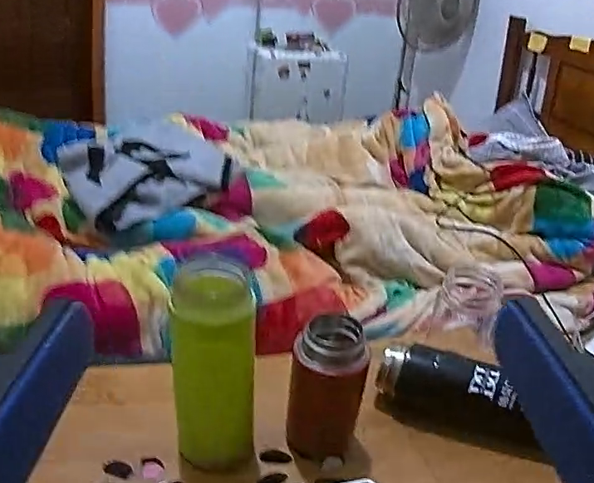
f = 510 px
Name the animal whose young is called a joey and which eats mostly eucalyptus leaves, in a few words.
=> The koala
Taking the brown flask at [328, 387] as the reference, how far behind it is the cluttered bed at [212, 221] in depth? Tell me briefly.
=> 1.6 ft behind.
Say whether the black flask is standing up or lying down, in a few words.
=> Lying on its side
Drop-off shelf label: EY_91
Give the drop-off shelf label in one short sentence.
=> The drop-off shelf label is EY_91.
I want to know how far the brown flask at [328, 387] is from the cluttered bed at [212, 221]. Answer in a sentence.
=> That's roughly 1.8 ft.
Point [195, 23] and the black flask at [453, 391]: which of them is farther from the lens? Answer in a sentence.
=> That would be point [195, 23].
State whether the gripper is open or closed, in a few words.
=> Open
Could you estimate how far the tall green bottle at [212, 367] is from the camera? Tell me briefly.
=> Maybe 1.1 ft.
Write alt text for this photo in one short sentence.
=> A robot gripper faces three drink containers on a wooden surface, with a colourful bed behind them.
